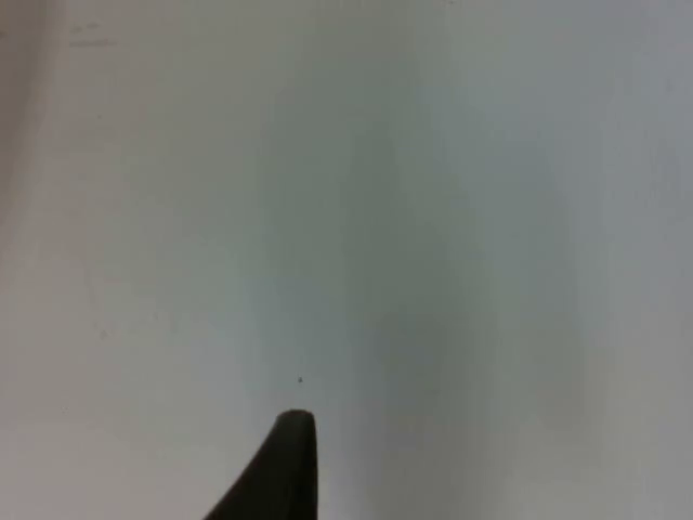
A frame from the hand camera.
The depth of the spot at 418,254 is 0.375 metres.
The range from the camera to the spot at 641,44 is 0.405 metres.
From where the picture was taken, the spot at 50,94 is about 0.410 metres away.
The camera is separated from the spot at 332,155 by 0.393 metres.
